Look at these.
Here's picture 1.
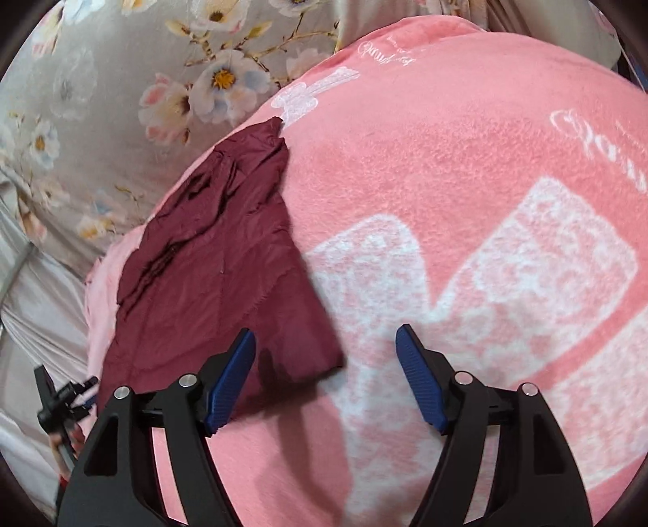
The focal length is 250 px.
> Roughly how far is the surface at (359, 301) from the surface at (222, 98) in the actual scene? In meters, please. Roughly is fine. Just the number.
0.67
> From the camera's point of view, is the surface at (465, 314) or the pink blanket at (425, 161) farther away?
pink blanket at (425, 161)
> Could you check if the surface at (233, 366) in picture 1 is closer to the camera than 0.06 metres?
No.
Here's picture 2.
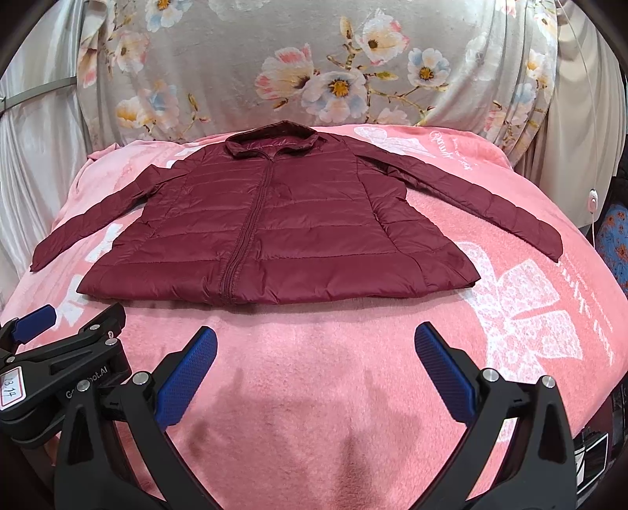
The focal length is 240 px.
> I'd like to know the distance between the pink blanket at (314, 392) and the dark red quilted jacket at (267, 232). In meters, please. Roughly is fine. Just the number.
0.20
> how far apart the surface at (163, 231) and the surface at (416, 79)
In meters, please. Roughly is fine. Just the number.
0.84
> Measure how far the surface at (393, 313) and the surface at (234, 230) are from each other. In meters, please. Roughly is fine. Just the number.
0.22
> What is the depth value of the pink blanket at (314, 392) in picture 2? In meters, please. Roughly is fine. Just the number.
0.17
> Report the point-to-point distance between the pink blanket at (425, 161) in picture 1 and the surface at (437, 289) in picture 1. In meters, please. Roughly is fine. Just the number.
0.11
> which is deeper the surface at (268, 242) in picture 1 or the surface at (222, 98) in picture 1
surface at (222, 98) in picture 1
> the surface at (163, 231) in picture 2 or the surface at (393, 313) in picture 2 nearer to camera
surface at (393, 313) in picture 2
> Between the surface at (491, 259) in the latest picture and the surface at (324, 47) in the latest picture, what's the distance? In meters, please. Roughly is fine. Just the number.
0.69
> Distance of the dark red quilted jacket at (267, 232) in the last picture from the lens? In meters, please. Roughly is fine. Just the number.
0.30
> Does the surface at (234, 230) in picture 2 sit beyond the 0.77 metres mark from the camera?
No.
